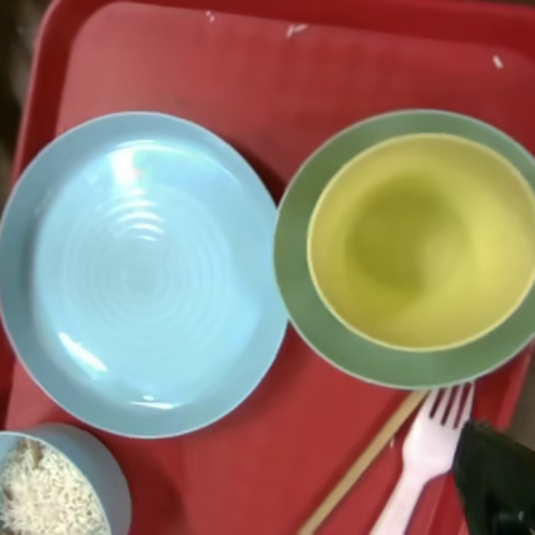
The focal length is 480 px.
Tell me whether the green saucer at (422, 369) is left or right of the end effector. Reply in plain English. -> From the hand's current position, the green saucer at (422, 369) is to the right.
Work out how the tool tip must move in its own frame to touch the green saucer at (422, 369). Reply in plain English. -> Measured from the fingertips in the gripper's own frame, the green saucer at (422, 369) lies 8.8 cm to the right, 5.9 cm down and 10.4 cm forward.
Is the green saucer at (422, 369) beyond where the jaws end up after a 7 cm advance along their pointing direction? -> yes
